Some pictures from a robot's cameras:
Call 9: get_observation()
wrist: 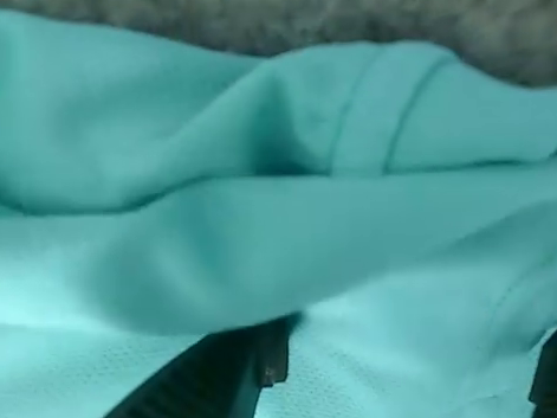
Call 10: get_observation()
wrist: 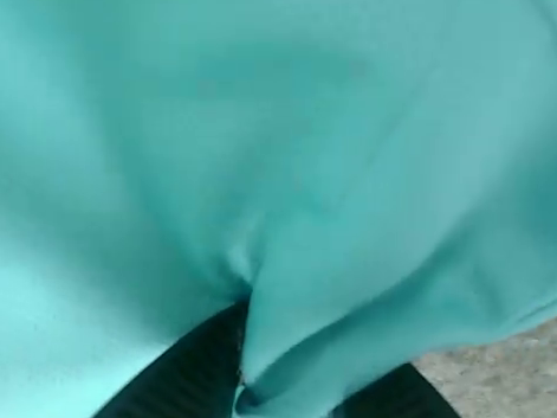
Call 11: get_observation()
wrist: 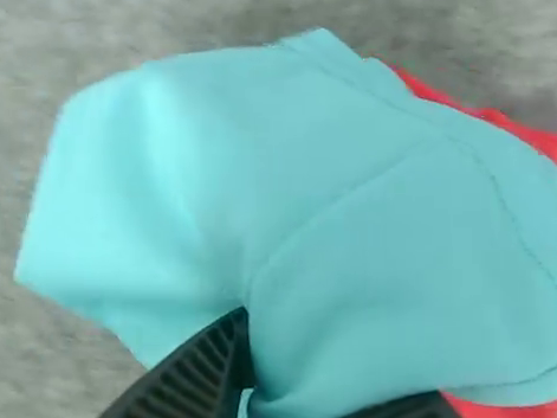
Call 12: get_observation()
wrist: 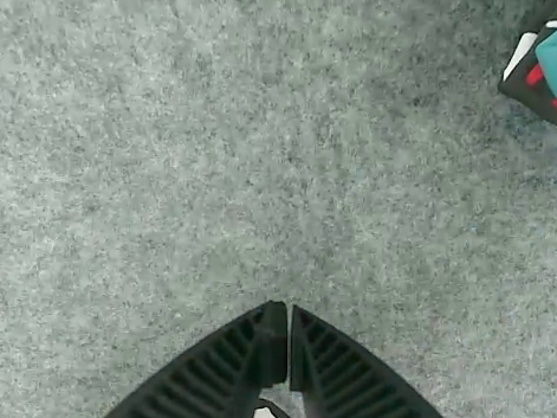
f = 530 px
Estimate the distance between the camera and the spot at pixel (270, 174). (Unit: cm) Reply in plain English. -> The image puts the spot at pixel (270, 174) at a depth of 22.5 cm.
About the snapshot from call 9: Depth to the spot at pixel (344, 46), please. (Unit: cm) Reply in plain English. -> The range from the camera to the spot at pixel (344, 46) is 8.4 cm.
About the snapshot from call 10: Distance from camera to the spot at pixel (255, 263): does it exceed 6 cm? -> Yes
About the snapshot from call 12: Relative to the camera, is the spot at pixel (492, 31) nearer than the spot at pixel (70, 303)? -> Yes
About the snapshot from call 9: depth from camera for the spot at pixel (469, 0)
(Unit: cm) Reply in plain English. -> Relative to the camera, the spot at pixel (469, 0) sits at a depth of 8.0 cm.
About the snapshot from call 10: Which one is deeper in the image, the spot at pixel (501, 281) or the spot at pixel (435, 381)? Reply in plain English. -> When the spot at pixel (435, 381) and the spot at pixel (501, 281) are compared by camera distance, the farther is the spot at pixel (435, 381).
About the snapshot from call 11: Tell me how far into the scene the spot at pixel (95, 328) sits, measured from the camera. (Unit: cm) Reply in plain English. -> The estimated depth of the spot at pixel (95, 328) from the camera is 25.8 cm.
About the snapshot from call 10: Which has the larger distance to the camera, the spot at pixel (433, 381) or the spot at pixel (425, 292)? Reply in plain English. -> Comparing how far the spot at pixel (433, 381) and the spot at pixel (425, 292) are from the camera, the farther is the spot at pixel (433, 381).
